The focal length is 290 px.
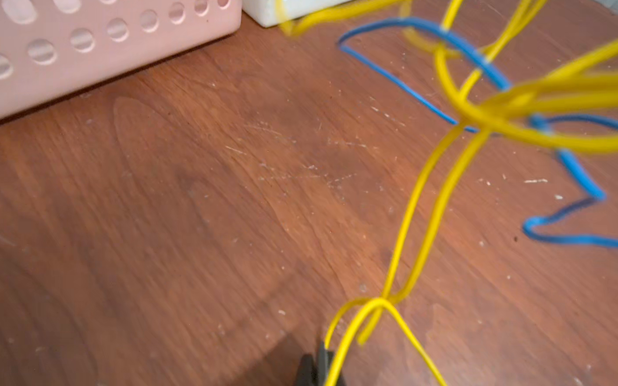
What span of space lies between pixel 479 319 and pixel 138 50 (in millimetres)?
190

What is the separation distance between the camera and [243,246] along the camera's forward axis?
0.12 meters

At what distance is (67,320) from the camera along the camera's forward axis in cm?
9.5

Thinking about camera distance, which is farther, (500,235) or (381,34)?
(381,34)

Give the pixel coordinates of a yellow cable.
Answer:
(371,305)

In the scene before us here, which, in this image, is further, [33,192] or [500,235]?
[500,235]

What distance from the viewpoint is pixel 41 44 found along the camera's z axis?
11.4 centimetres

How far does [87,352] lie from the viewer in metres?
0.09

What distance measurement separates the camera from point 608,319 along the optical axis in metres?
0.13

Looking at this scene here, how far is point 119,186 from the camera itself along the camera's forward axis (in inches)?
4.77

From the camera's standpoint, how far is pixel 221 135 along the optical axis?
0.473ft

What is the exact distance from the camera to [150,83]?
15.3 centimetres

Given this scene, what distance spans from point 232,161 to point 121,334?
74 mm

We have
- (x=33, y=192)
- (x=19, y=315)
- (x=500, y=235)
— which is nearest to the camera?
(x=19, y=315)

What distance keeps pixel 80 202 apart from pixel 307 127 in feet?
0.34

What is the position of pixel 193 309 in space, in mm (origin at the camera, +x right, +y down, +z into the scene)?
(-39, 37, 103)

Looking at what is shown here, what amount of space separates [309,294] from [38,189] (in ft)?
0.35

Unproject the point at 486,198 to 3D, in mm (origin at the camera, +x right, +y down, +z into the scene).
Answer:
(98, 3, 158)
